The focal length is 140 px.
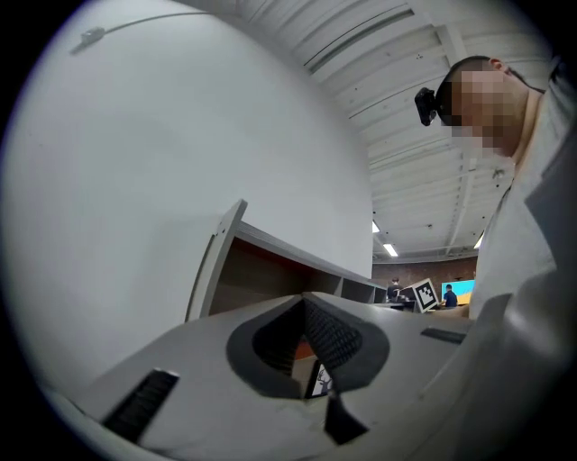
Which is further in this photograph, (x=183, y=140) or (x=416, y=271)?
(x=416, y=271)

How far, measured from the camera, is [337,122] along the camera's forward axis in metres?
0.908

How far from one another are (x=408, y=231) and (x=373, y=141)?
107.53 inches

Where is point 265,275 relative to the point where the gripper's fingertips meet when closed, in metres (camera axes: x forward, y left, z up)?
(0.239, 0.085, -0.074)

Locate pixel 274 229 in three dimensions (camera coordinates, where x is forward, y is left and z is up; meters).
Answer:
(0.398, 0.058, -0.004)

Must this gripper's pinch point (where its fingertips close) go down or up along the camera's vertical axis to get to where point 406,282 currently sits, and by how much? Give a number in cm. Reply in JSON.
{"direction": "down", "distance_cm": 186.3}

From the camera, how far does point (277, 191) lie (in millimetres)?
422

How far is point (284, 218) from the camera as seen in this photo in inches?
16.85

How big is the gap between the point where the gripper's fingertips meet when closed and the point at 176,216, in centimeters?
29.3

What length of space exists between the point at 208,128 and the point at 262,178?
0.214 metres

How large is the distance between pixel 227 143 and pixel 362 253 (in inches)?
35.16

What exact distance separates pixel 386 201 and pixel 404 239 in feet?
6.401

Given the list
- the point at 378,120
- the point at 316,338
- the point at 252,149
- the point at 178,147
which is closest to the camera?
the point at 316,338

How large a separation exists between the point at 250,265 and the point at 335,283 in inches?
9.10

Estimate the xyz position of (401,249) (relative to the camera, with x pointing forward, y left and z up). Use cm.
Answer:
(393.2, -369.8, -75.9)

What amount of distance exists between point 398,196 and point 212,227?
268.1 centimetres

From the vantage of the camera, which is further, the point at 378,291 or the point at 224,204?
the point at 378,291

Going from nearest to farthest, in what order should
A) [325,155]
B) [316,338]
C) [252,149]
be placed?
[316,338] < [252,149] < [325,155]

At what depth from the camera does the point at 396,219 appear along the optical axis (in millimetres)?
2569

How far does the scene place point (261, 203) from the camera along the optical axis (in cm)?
38.0

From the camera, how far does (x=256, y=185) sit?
37.5 centimetres

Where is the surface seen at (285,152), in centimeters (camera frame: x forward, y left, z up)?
(46.9, 3.3, 28.3)

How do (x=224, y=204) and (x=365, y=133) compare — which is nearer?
(x=224, y=204)

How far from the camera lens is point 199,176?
10.65 inches

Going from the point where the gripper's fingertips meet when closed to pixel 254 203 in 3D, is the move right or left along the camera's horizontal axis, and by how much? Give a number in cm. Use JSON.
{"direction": "left", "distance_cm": 11.8}

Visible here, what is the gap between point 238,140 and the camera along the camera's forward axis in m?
0.346

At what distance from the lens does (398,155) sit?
135.2 cm
